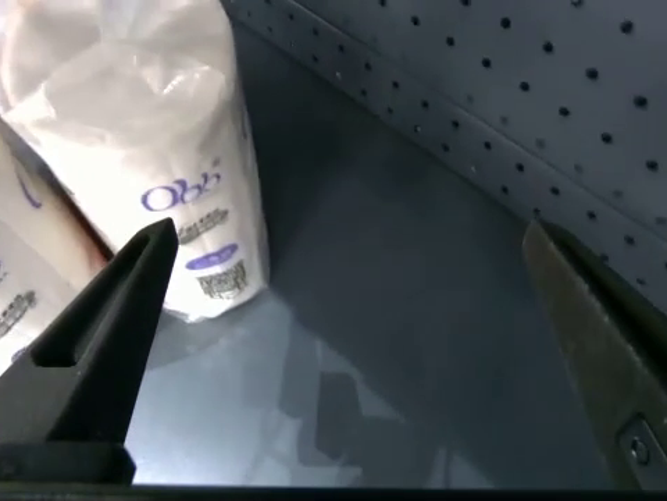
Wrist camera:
Prompt: camera to the spot at pixel [478, 242] distance pls
Measure in m.
Response: approximately 0.304 meters

Prompt: How far into the scene is the spot at pixel [375, 255], counting from the camera? Measure in m.
Response: approximately 0.294 meters

Prompt: Pick the nearer of the spot at pixel [453, 423] and the spot at pixel [360, 95].
Response: the spot at pixel [453, 423]

Prompt: How far away from the viewer does the spot at pixel [66, 228] sit? Measure in m.
Response: approximately 0.179 meters

